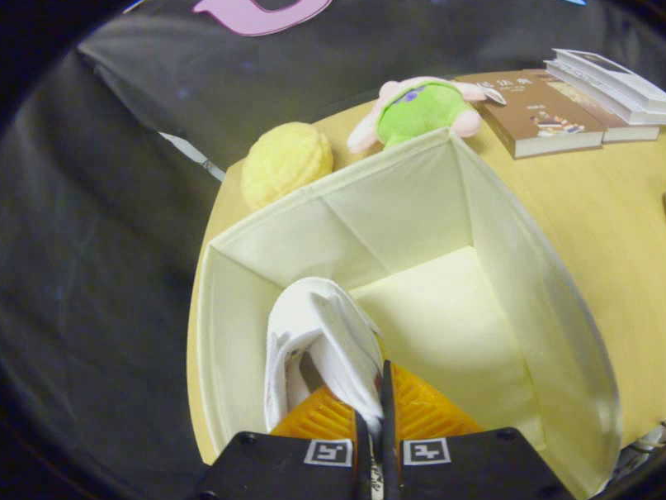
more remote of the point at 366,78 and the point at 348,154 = The point at 366,78.
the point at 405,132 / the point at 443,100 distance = 7.4 cm.
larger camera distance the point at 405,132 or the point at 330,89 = The point at 330,89.
